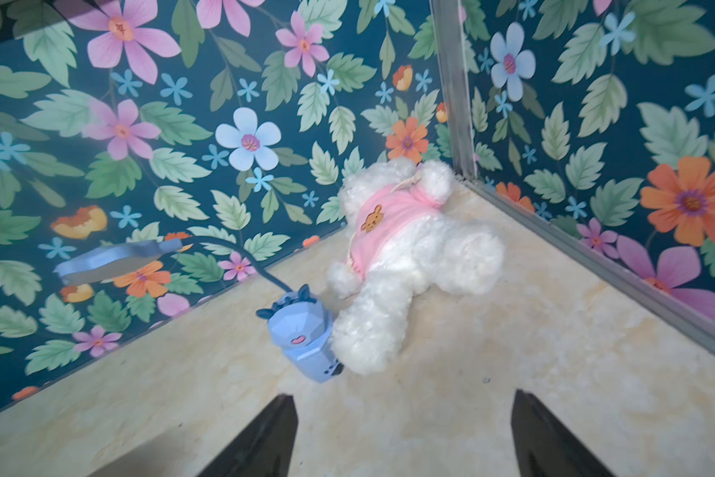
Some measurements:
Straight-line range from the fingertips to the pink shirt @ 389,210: 27.4 centimeters.
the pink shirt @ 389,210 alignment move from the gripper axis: 0.6 centimeters left; 3.1 centimeters down.
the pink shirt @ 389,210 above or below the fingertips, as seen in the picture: Above.
